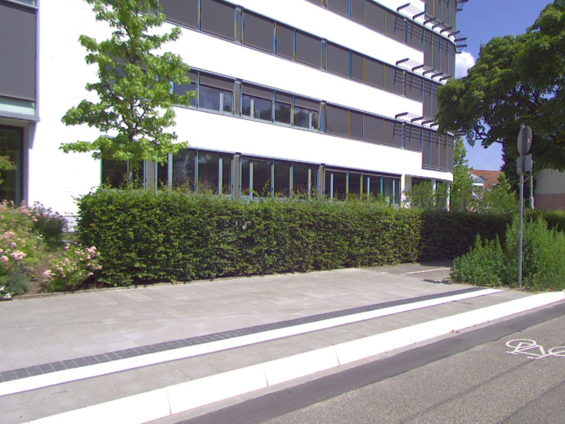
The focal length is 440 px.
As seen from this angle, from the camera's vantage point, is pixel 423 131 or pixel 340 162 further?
pixel 423 131

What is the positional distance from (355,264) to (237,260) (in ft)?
13.3

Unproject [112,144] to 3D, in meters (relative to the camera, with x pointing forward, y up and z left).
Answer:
(9.48, 1.37, 3.58)

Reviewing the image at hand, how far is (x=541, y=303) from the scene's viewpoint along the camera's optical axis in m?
8.37

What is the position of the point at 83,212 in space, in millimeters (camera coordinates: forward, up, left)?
(8352, -19, 3693)

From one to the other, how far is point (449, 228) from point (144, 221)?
10.9m

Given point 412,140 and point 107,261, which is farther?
point 412,140

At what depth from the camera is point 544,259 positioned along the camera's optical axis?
9667 mm

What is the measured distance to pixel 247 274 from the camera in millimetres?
10296

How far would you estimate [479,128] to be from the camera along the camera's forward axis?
1826 cm

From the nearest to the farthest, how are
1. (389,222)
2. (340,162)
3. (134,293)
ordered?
(134,293) → (389,222) → (340,162)

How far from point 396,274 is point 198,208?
5.15 m

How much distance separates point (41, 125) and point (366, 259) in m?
11.2

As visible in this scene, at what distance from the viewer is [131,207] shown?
846 cm

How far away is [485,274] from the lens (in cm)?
976

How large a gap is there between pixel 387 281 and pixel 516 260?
2.75m

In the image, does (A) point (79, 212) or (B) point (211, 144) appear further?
(B) point (211, 144)

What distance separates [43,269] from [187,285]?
8.72ft

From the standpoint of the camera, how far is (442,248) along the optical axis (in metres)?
15.4

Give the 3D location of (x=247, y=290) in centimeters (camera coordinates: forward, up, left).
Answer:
(828, -141, 65)

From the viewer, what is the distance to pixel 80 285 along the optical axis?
8.17m

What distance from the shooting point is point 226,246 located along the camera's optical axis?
385 inches

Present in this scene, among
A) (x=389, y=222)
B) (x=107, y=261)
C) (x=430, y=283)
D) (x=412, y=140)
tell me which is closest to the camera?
(x=107, y=261)
